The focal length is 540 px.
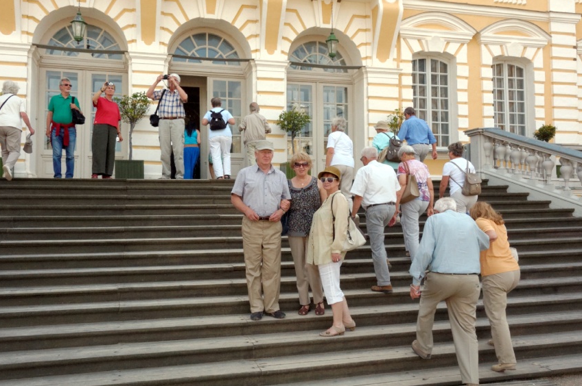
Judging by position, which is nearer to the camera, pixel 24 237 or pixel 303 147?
pixel 24 237

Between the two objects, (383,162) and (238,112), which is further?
(238,112)

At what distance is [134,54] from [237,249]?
6859 millimetres

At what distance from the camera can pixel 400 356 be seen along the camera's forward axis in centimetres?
551

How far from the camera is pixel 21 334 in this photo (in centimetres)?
522

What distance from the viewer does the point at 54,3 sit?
39.1 feet

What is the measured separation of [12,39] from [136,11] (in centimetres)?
270

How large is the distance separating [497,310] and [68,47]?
1098 cm

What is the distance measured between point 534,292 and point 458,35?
9.32 m

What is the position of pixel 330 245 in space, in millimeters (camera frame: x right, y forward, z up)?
(412, 5638, -551)

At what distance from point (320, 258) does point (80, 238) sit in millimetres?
3569

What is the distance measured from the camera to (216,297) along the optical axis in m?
6.33

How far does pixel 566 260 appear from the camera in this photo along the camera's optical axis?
8184 millimetres

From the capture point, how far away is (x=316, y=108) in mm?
14106

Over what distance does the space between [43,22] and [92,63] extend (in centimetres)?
132

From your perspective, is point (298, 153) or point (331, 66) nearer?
point (298, 153)

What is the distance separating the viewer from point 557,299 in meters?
6.91

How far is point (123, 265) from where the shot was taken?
6.79 metres

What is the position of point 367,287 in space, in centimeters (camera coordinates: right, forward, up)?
(98, 693, -121)

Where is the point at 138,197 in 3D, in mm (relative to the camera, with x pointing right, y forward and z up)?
(-2483, 8792, -67)

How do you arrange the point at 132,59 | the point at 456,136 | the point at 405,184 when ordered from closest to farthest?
1. the point at 405,184
2. the point at 132,59
3. the point at 456,136

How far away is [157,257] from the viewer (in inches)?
271

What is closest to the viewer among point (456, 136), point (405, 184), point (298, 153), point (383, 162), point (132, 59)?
point (298, 153)
